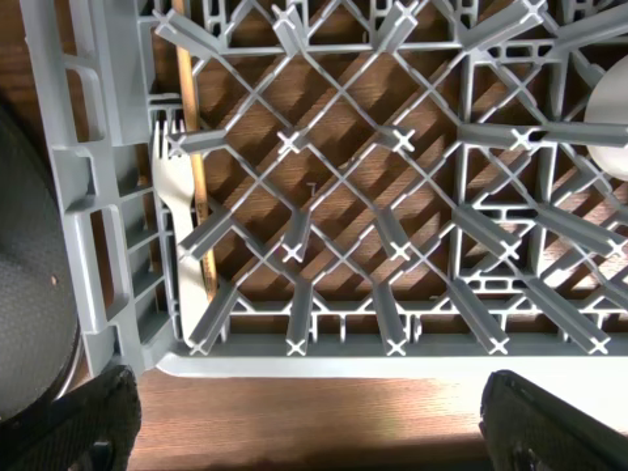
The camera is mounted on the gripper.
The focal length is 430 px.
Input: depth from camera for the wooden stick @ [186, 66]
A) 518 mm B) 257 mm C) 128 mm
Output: B
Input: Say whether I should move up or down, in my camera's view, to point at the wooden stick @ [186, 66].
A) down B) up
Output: B
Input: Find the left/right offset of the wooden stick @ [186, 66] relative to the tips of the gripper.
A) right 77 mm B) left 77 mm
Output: B
